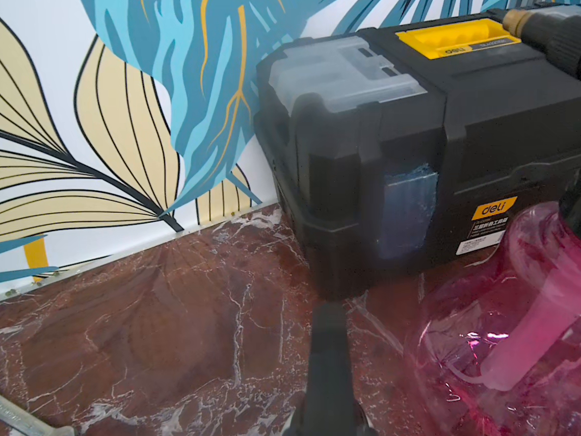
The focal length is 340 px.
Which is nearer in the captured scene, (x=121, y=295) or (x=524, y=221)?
(x=524, y=221)

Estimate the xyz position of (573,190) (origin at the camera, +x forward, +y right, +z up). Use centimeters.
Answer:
(13.5, 12.1, 1.1)

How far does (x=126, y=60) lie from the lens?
36.0 cm

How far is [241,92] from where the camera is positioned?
1.363ft

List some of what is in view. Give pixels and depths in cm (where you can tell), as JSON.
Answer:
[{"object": "black-and-yellow toolbox", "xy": [421, 127], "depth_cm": 24.7}, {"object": "pink spray bottle", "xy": [554, 377]}, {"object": "silver wrench", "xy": [8, 415], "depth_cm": 30.1}]

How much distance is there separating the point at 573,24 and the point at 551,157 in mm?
207

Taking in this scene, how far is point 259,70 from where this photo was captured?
0.353m

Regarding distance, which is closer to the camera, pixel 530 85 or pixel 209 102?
pixel 530 85

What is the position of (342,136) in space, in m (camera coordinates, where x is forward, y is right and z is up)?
(0.241, 0.037, 0.052)

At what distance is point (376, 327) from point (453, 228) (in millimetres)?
118

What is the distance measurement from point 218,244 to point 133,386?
16.8cm

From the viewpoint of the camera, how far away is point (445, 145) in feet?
0.818

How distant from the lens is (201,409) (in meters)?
0.289

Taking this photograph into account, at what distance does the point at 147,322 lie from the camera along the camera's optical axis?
0.358 meters

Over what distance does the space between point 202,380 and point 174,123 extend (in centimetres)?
25.8

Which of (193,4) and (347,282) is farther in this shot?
(193,4)

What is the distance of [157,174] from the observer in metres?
0.428

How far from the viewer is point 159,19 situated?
0.353m
